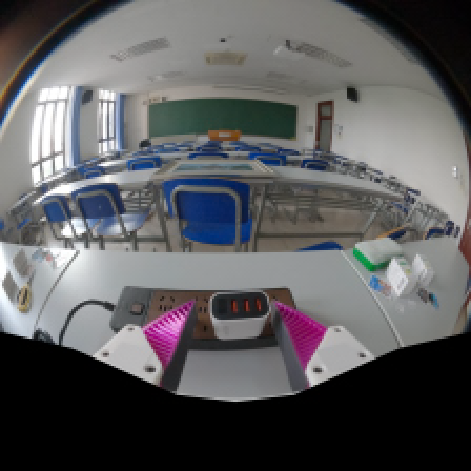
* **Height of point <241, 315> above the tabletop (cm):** 8.5
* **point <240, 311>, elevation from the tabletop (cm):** 8.6
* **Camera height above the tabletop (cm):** 21.1
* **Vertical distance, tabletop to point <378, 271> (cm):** 0.0
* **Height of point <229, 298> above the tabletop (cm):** 9.0
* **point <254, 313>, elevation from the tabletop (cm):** 8.5
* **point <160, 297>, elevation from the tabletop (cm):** 3.4
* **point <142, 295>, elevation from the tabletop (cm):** 3.5
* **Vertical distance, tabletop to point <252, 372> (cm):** 0.0
